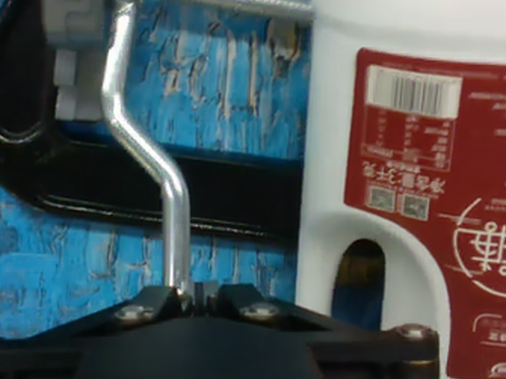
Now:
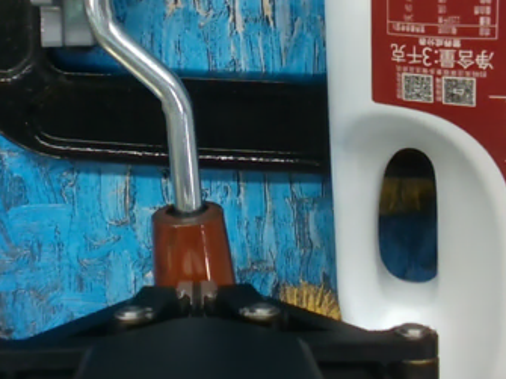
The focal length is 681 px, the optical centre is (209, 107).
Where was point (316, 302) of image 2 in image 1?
hidden
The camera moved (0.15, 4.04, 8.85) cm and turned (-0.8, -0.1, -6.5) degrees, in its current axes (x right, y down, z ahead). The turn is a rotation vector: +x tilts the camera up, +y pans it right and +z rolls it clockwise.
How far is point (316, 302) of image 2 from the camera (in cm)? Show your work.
In image 1: hidden, so can't triangulate
Depth by eye ≈ 34.5 cm
